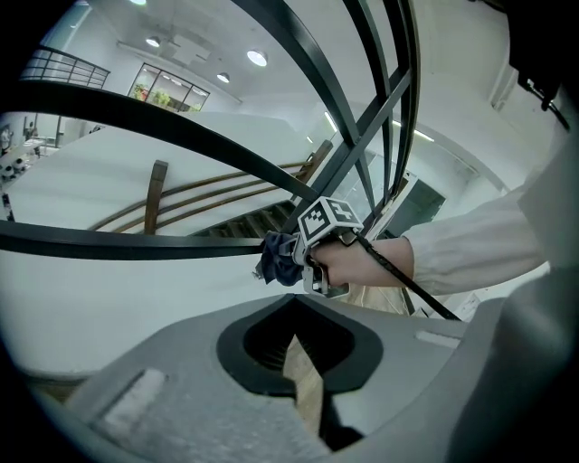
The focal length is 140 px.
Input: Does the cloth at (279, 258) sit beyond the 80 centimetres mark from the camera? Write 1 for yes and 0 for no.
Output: 0
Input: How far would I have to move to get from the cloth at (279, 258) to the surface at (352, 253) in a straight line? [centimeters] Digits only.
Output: 18.4
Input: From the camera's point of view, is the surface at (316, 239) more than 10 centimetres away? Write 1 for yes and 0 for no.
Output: 1
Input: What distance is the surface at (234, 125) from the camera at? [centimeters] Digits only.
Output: 120.5
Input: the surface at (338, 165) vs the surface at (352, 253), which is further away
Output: surface at (338, 165)
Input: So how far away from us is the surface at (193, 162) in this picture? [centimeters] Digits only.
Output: 117.7
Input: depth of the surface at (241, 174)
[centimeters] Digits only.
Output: 160.7
